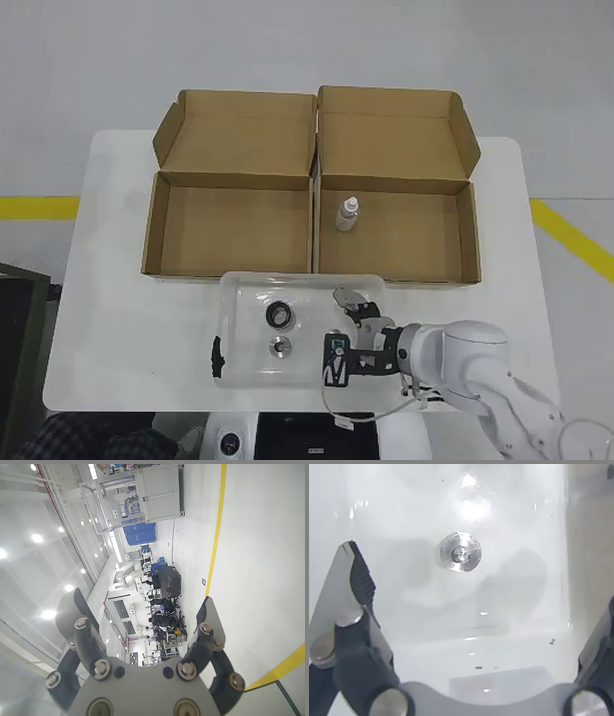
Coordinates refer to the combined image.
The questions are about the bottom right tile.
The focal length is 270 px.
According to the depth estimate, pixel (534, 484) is 203 millimeters from the camera.
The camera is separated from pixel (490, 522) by 208 millimeters.
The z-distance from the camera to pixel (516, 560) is 215 millimeters.
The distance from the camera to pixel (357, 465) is 193 millimeters.
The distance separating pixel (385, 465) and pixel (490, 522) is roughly 90 millimeters.
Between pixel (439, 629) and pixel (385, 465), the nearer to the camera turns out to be pixel (385, 465).
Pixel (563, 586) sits 222 millimeters from the camera.
